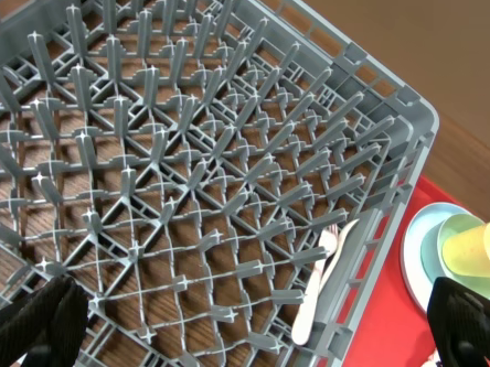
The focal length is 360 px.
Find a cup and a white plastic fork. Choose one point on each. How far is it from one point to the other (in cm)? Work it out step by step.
Cup: at (486, 250), depth: about 44.8 cm
White plastic fork: at (329, 234), depth: about 45.0 cm
Difference in the image plane: about 20.0 cm
Depth difference = 45.0 - 44.8 = 0.2 cm
Total distance = sqrt(difference in the image plane^2 + depth difference^2) = sqrt(20.0^2 + 0.2^2) = 20.0 cm
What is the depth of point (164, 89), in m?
0.477
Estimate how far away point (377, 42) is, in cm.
60.8
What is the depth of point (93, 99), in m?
0.432
